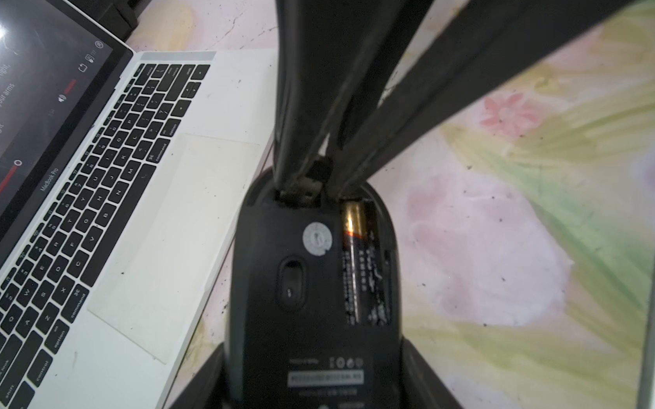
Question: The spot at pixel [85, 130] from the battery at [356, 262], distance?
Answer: Roughly 12.2 inches in a straight line.

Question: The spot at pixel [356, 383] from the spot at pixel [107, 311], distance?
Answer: Roughly 7.0 inches in a straight line.

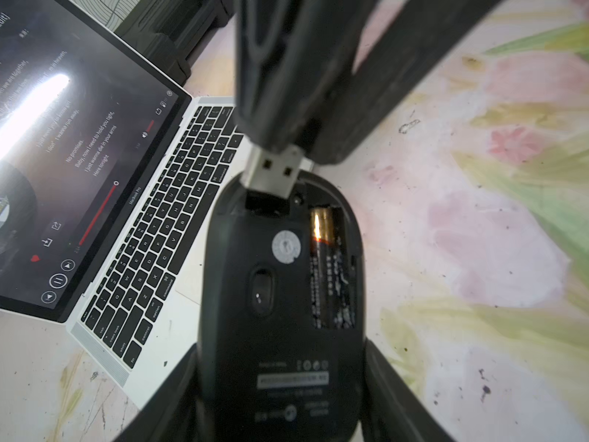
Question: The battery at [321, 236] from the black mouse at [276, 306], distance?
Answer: Roughly 1.1 inches in a straight line.

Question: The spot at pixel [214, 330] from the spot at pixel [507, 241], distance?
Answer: Roughly 7.1 inches in a straight line.

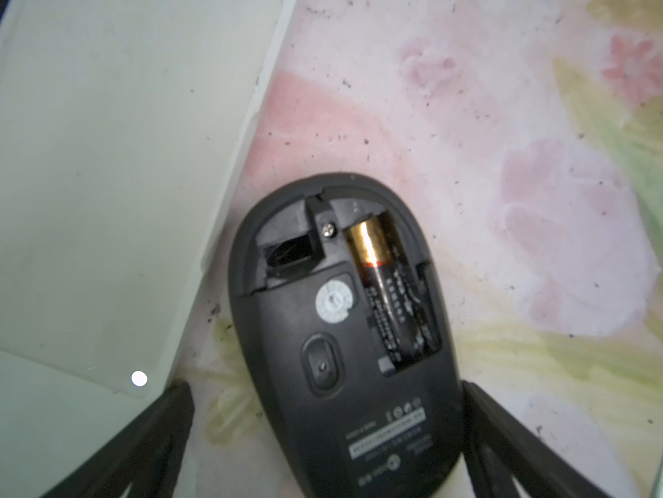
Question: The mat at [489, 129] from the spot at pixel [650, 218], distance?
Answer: Roughly 2.9 inches in a straight line.

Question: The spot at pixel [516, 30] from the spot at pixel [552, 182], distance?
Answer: Roughly 2.4 inches in a straight line.

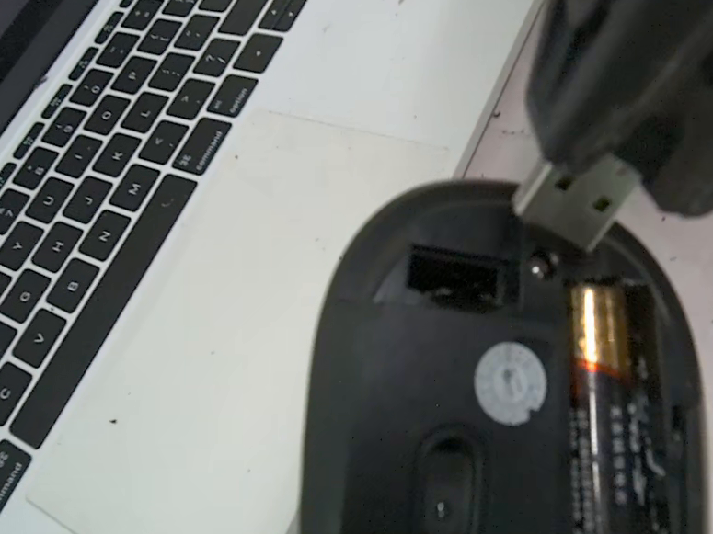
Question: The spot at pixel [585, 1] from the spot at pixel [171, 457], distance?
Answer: Roughly 6.6 inches in a straight line.

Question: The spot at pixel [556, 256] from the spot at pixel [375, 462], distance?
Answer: Roughly 1.6 inches in a straight line.

